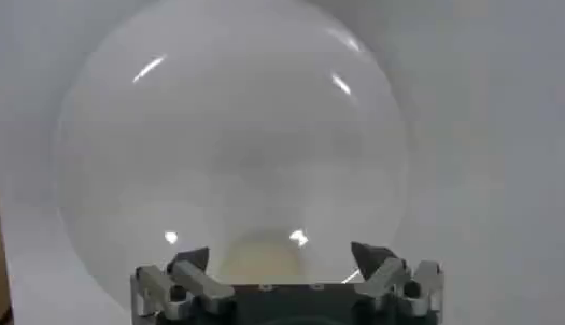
Tell me the distance between point (146, 207) and the bun at pixel (266, 257).
12 cm
Between the bun at pixel (266, 257) and point (464, 258), what's closest to the camera?
the bun at pixel (266, 257)
Who's farther from the camera here, point (486, 225) or point (259, 15)?
point (486, 225)
I want to know how far point (55, 78) is from the camera.
30 cm
